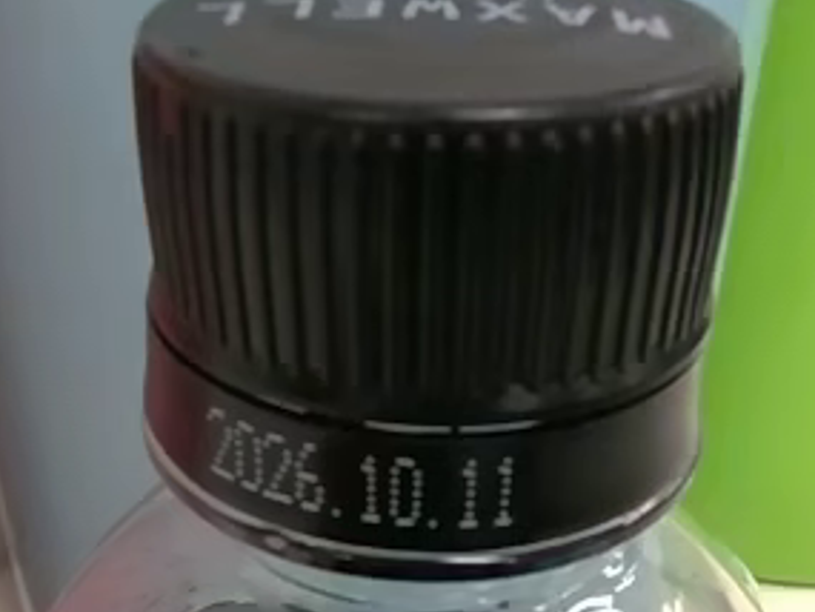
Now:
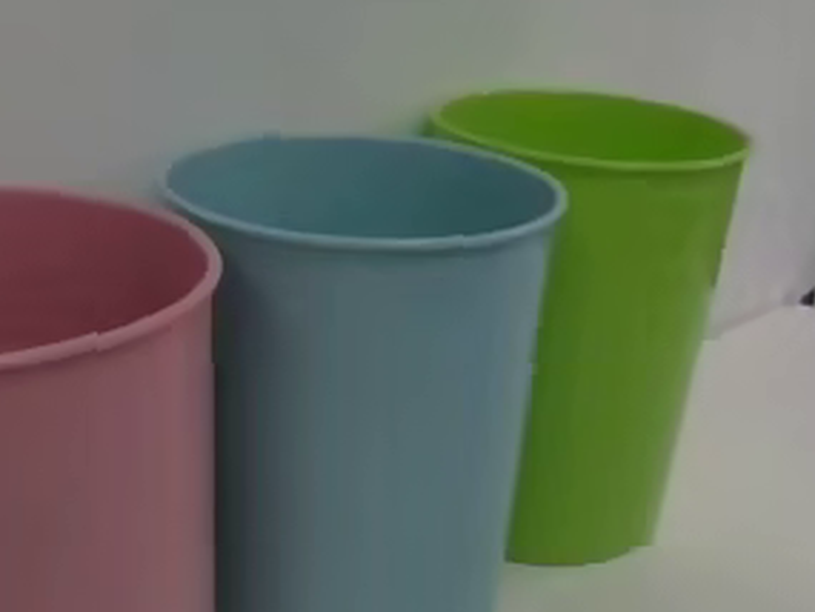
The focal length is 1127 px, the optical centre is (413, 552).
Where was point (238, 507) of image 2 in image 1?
[11, 412]
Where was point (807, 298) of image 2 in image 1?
out of view
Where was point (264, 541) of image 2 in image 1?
[65, 496]
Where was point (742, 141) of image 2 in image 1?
out of view
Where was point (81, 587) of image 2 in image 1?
out of view
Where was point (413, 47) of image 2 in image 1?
out of view
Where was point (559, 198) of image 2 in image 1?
out of view
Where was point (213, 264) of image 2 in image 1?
out of view
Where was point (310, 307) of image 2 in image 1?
out of view
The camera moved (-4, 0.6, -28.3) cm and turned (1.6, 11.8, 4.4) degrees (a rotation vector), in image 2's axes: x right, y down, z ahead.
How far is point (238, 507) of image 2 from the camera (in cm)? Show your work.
Match in image 1: (11, 412)
Lens distortion: small
With the camera's turn undone = (11, 412) rotated by (-1.6, -11.8, -4.4) degrees = (-284, 475)
Parallax in x = -284 − 238 = -522 px
Pixels from centre = -284 − 413 = -697 px
Depth = (focal length × move right − pixels from centre × move ahead) ÷ parallax = (1127 × (-4) − (-697) × (-28.3)) ÷ (-522) = (-4508 − 19725.1) ÷ (-522) = -24233.1 ÷ (-522) = 46.4 cm
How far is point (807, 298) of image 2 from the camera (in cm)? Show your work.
Match in image 1: out of view, so can't triangulate
Depth ≈ 105.1 cm
